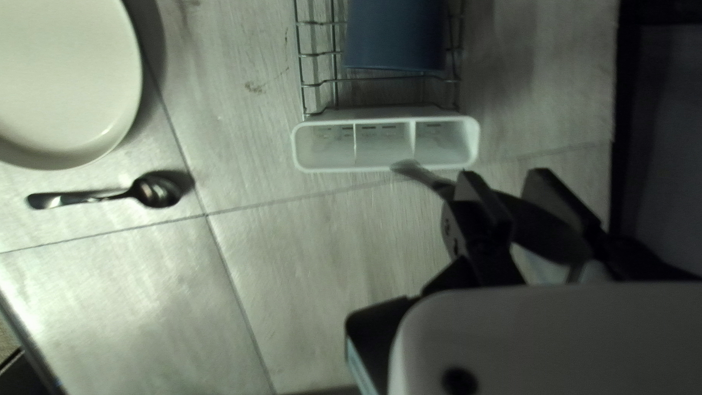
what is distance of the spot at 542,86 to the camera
37.1 centimeters
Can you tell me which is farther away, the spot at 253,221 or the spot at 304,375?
the spot at 304,375
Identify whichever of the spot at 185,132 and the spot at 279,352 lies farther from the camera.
the spot at 279,352
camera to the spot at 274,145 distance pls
40.6 centimeters
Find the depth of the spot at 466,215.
13.8 centimeters
